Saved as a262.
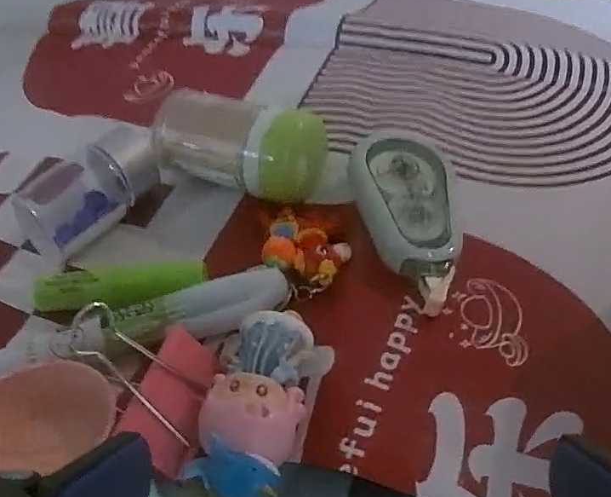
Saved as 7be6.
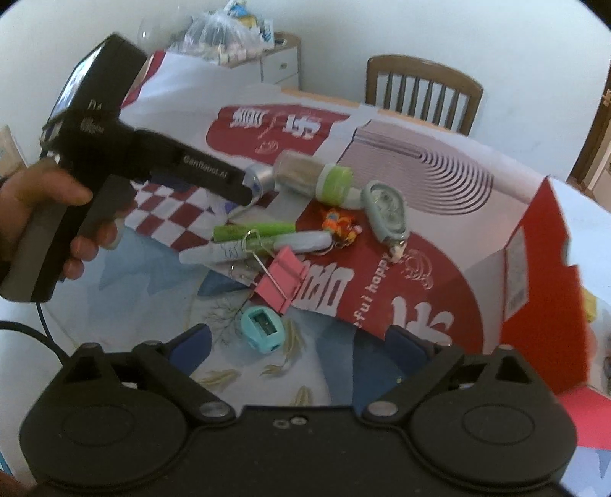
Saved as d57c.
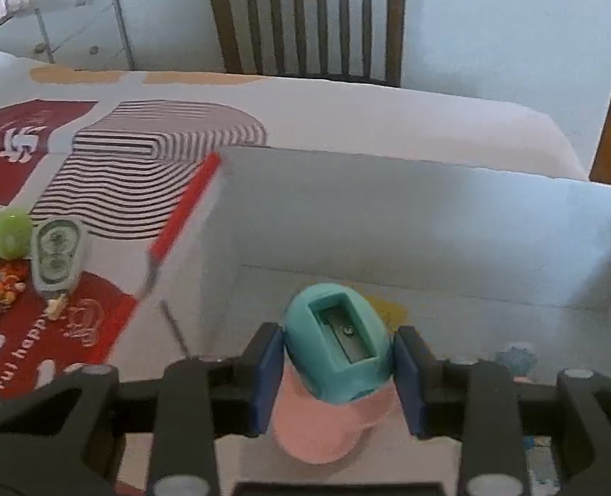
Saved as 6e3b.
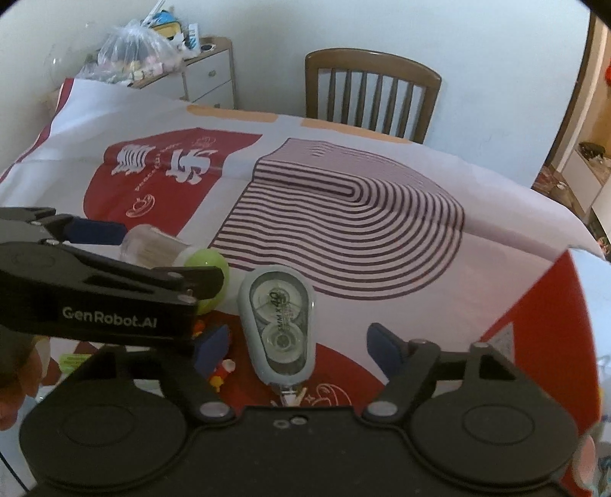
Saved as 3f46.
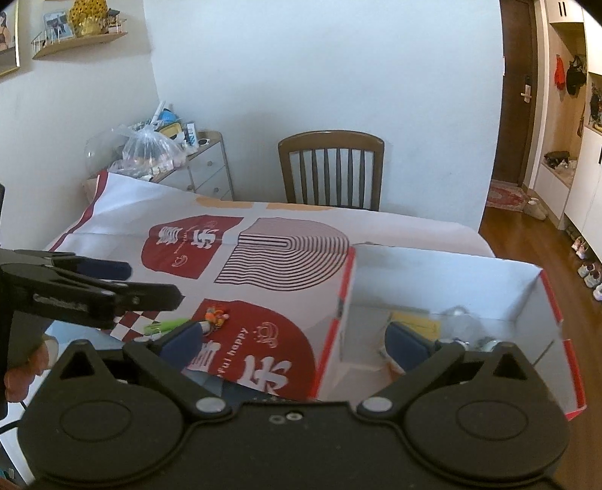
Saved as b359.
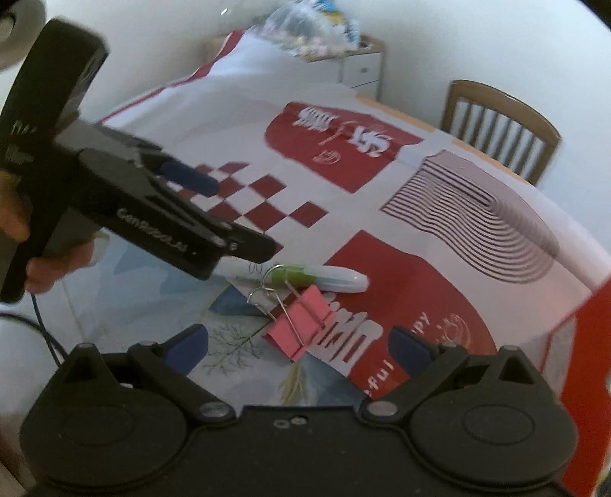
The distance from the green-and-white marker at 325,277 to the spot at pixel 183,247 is 0.123 m.
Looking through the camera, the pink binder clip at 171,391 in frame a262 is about 0.225 m away.
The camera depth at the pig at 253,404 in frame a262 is 0.209 m.
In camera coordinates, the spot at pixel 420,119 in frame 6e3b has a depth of 0.837 m.
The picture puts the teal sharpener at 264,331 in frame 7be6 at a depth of 0.206 m.
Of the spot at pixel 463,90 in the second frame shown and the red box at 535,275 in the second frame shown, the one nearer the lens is the red box at 535,275 in the second frame shown.
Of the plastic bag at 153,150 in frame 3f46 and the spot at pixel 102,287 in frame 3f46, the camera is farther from the plastic bag at 153,150 in frame 3f46.
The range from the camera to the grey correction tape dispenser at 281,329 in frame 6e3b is 0.168 m.
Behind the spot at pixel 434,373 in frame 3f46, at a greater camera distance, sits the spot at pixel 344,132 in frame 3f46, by 1.048 m.
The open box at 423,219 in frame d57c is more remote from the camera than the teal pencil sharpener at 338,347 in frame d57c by 0.193 m.
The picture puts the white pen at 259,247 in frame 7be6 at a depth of 0.252 m.
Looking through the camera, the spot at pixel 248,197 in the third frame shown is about 0.348 m away.
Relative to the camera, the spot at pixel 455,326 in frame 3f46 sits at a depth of 0.348 m.
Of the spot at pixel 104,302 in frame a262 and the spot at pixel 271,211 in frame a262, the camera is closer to the spot at pixel 104,302 in frame a262.
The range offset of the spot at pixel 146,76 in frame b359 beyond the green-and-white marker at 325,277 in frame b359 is 0.412 m.
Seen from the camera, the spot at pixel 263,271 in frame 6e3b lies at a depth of 0.188 m.
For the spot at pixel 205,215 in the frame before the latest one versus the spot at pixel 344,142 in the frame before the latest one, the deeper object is the spot at pixel 344,142 in the frame before the latest one.
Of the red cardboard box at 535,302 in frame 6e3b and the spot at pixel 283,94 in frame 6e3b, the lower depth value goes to the red cardboard box at 535,302 in frame 6e3b.
